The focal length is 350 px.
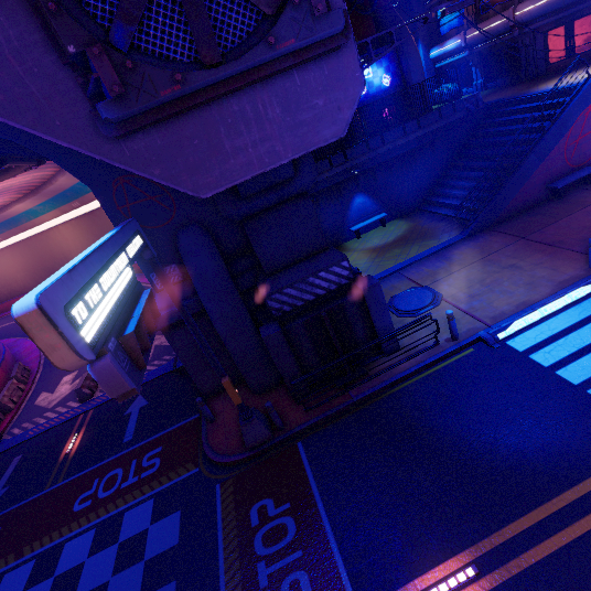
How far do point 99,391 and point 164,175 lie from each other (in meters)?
15.5

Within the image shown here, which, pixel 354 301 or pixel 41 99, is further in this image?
pixel 354 301

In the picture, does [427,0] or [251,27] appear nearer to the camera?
[251,27]

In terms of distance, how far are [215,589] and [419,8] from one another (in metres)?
40.4

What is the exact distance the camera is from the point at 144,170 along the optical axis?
6.50 meters

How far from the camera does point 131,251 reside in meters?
6.98

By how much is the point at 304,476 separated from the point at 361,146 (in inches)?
714

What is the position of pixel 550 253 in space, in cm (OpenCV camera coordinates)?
(987, -165, 1338)

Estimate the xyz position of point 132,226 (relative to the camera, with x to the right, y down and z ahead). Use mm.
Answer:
(-3514, -1499, 7703)

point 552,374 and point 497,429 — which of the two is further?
point 552,374

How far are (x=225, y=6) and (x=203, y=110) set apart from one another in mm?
1589

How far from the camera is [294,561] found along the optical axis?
25.2 ft

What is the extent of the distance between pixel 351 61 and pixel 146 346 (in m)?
6.32

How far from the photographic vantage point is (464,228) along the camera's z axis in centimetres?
1730

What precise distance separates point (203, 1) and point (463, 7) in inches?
226

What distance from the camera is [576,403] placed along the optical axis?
27.0ft

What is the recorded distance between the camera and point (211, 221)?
11941 millimetres

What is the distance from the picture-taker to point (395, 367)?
11290 mm

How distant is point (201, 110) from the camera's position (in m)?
6.37

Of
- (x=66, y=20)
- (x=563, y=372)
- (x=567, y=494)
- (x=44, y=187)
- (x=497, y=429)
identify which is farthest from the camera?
(x=44, y=187)

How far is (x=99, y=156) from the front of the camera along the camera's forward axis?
20.5 ft

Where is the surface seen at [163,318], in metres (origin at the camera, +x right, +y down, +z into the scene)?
(-4.42, 0.75, 11.99)

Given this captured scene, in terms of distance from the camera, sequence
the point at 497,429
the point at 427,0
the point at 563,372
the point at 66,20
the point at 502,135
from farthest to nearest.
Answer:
1. the point at 427,0
2. the point at 502,135
3. the point at 563,372
4. the point at 497,429
5. the point at 66,20
